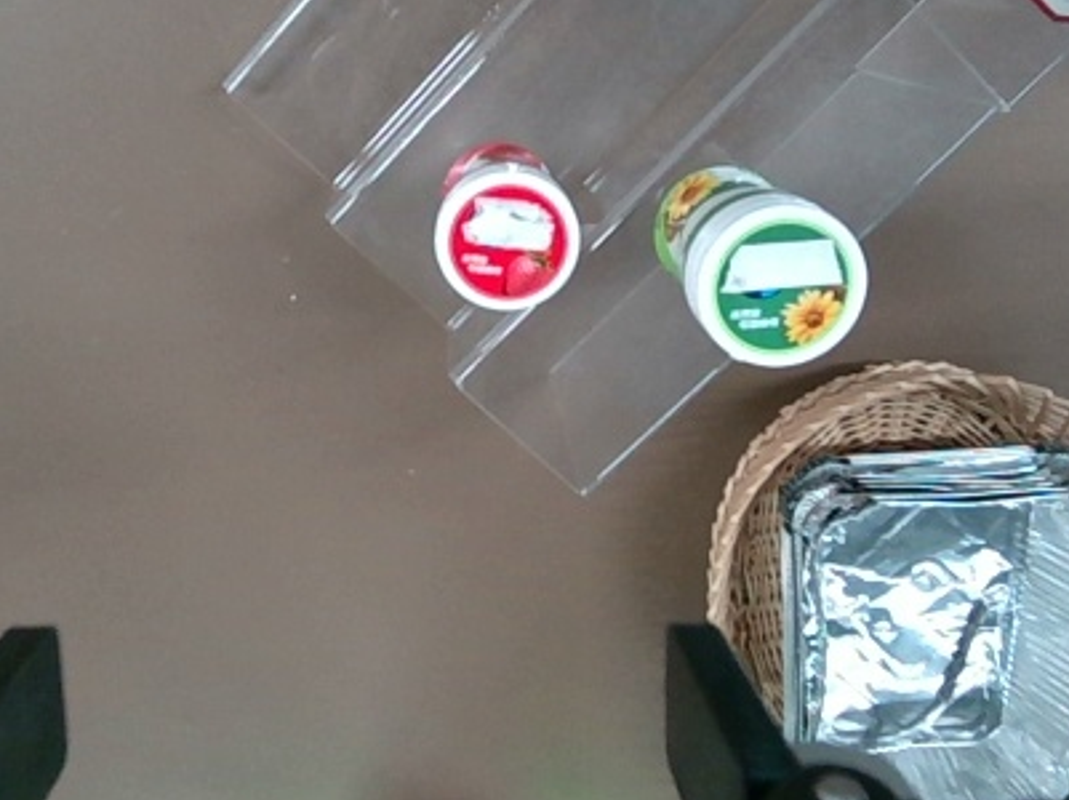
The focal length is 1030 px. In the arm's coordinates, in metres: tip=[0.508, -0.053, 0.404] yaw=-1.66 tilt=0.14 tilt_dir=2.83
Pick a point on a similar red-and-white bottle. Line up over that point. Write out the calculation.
Similar red-and-white bottle: at (502, 233)
Where the gripper would land: (429, 255)
Offset right in the picture ~ 0.027 m
Offset up in the picture ~ 0.008 m
Picture right, in the arm's axes = (cos(yaw), sin(yaw)) = (cos(-1.66), sin(-1.66)) = (-0.089, -0.996)
Picture up, in the arm's axes = (-sin(yaw), cos(yaw)) = (0.996, -0.089)
Move = offset right * picture right + offset up * picture up = 0.027 * (-0.089, -0.996) + 0.008 * (0.996, -0.089) = (0.006, -0.028) m
Target = tip + move = (0.508, -0.053) + (0.006, -0.028) = (0.514, -0.081) m
Distance to move = sqrt(0.006**2 + (-0.028)**2) = 0.029 m
Lined up already (within 0.02 m)? 0.029 >= 0.02, so no
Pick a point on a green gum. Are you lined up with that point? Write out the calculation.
Green gum: at (771, 270)
Where the gripper would land: (429, 255)
Offset right in the picture ~ 0.110 m
Offset up in the picture ~ 0.009 m
Picture right, in the arm's axes = (cos(yaw), sin(yaw)) = (cos(-1.66), sin(-1.66)) = (-0.089, -0.996)
Picture up, in the arm's axes = (-sin(yaw), cos(yaw)) = (0.996, -0.089)
Move = offset right * picture right + offset up * picture up = 0.110 * (-0.089, -0.996) + 0.009 * (0.996, -0.089) = (-0.001, -0.110) m
Target = tip + move = (0.508, -0.053) + (-0.001, -0.110) = (0.507, -0.163) m
Distance to move = sqrt((-0.001)**2 + (-0.110)**2) = 0.110 m
Lined up (within 0.02 m)? 0.110 >= 0.02, so no
